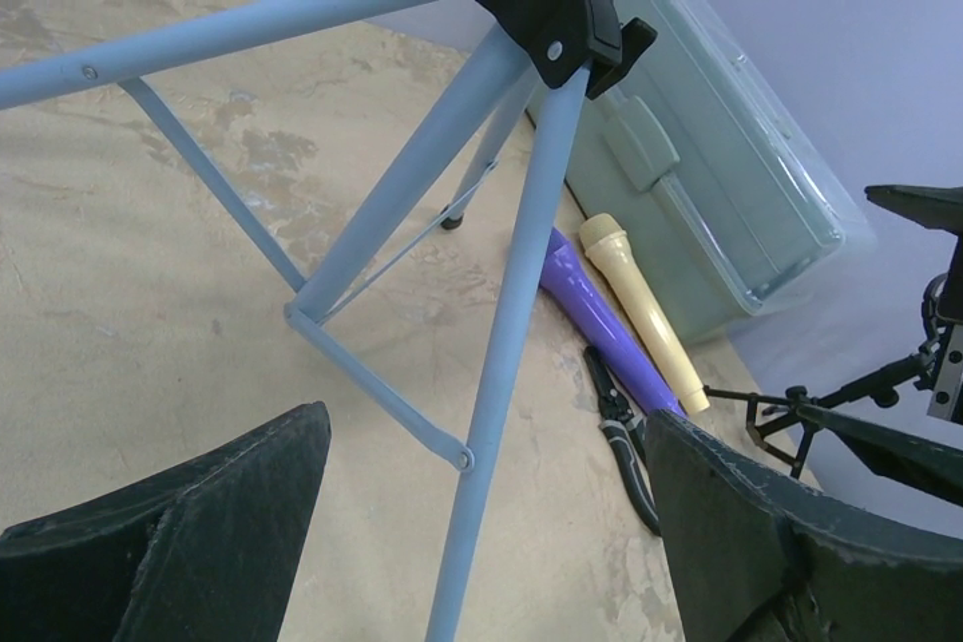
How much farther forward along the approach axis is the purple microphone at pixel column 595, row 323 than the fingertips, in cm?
Around 28.1 cm to go.
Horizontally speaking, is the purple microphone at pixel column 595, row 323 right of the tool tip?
yes
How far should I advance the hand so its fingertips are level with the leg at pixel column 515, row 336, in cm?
6.1 cm forward.
